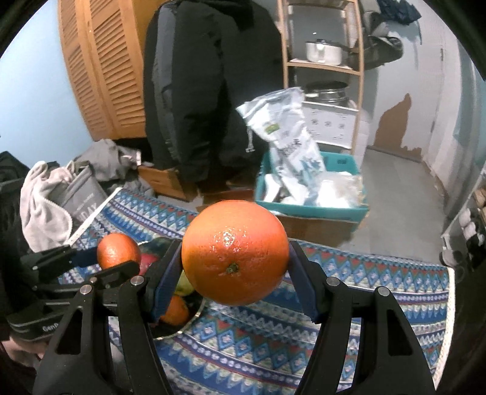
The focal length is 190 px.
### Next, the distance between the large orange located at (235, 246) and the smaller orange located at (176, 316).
Best guess: 28.6 cm.

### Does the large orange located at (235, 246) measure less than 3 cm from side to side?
Nope.

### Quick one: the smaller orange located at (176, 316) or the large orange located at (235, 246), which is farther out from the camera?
The smaller orange is the farther one.

